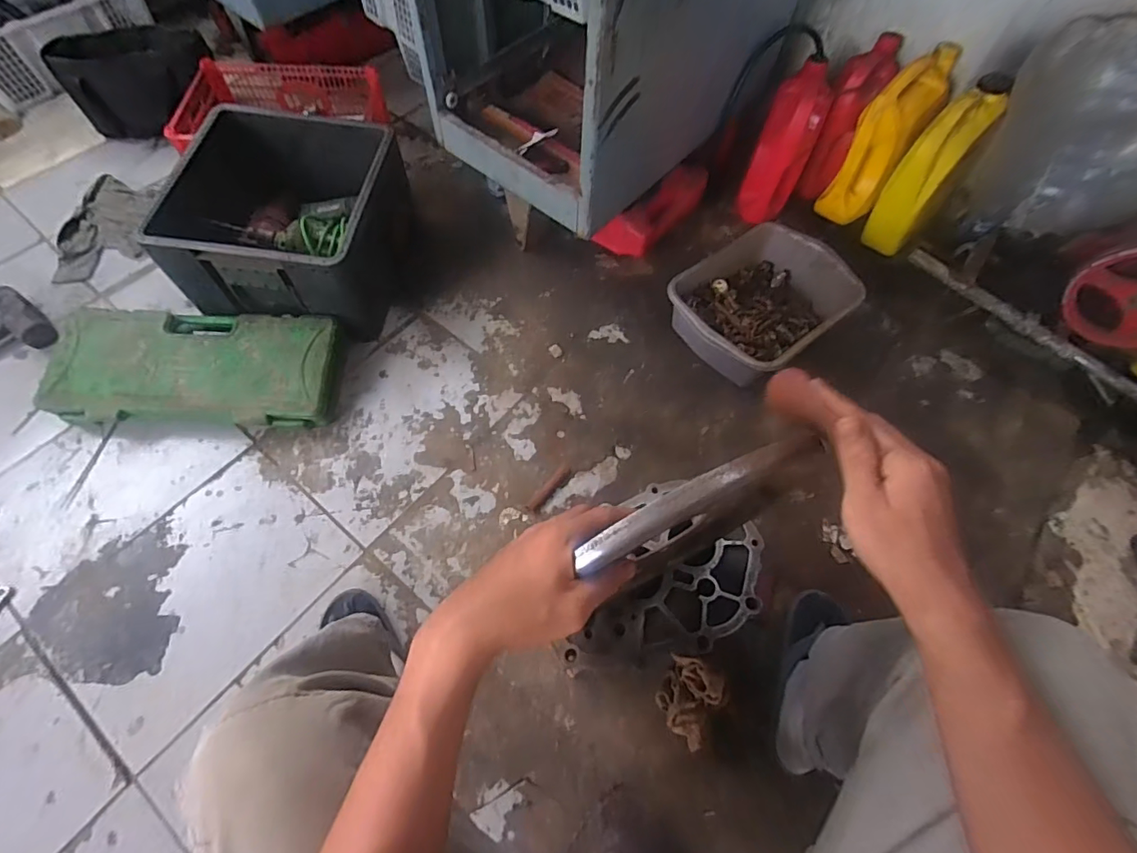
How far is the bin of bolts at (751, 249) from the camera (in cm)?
104.9
